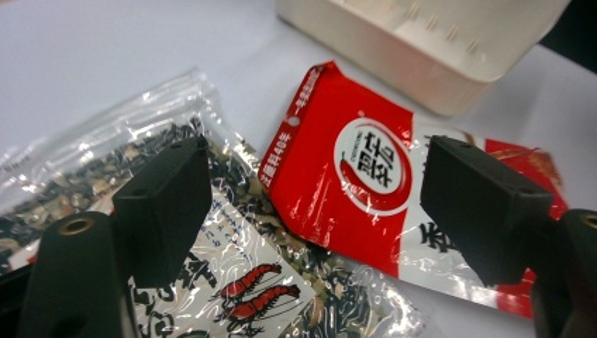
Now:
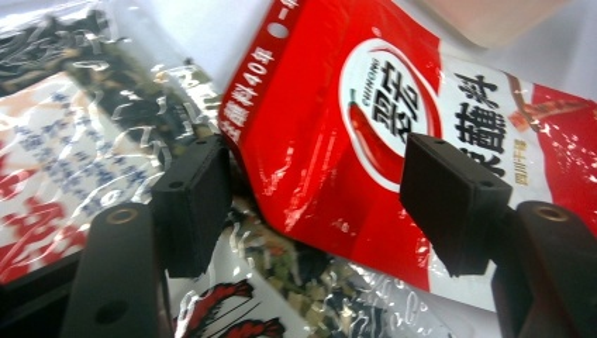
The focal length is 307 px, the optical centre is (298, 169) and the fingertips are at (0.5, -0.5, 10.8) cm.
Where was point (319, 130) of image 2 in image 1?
[320, 178]
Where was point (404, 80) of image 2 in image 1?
[382, 143]
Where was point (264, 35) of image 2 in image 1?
[285, 125]
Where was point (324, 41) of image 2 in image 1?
[324, 124]
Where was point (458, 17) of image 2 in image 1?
[423, 98]
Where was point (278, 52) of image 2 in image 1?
[294, 134]
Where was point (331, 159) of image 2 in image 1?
[328, 195]
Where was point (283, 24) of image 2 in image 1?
[297, 117]
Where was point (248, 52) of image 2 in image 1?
[276, 136]
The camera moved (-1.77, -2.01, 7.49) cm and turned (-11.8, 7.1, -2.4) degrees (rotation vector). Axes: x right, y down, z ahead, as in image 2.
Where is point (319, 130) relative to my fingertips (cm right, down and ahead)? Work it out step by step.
In image 1: (320, 178)
Lens distortion: small
Without the rotation = (320, 178) rotated by (11.8, -7.1, 2.4) degrees = (283, 114)
Shift in x = 283 - 319 = -36 px
Pixels from centre = 283 - 298 = -15 px
Depth = (focal length * move right - pixels from centre * move ahead) / shift = (307 * (-1.77) - (-15) * 7.49) / (-36) = (-543.39 - (-112.35)) / (-36) = -431.04 / (-36) = 12.0 cm
Right of the camera = (x - centre x) * depth / focal length = (319 - 298) * 12.0 / 307 = 0.8 cm
Down from the camera = (y - centre y) * depth / focal length = (130 - 169) * 12.0 / 307 = -1.5 cm
Offset = (right, down, depth) - fingertips = (0.8, -1.5, 12.0) - (0.5, -0.5, 10.8) = (0.3, -1.0, 1.2) cm
Between the fingers? maybe
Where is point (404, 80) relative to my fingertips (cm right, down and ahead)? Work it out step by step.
In image 1: (382, 143)
Lens distortion: small
Without the rotation = (382, 143) rotated by (11.8, -7.1, 2.4) degrees = (347, 82)
Shift in x = 347 - 404 = -57 px
Pixels from centre = 347 - 298 = 49 px
Depth = (focal length * move right - pixels from centre * move ahead) / shift = (307 * (-1.77) - 49 * 7.49) / (-57) = (-543.39 - 367.01) / (-57) = -910.4 / (-57) = 16.0 cm
Right of the camera = (x - centre x) * depth / focal length = (404 - 298) * 16.0 / 307 = 5.5 cm
Down from the camera = (y - centre y) * depth / focal length = (80 - 169) * 16.0 / 307 = -4.6 cm
Offset = (right, down, depth) - fingertips = (5.5, -4.6, 16.0) - (0.5, -0.5, 10.8) = (5.0, -4.1, 5.2) cm
Between the fingers? no
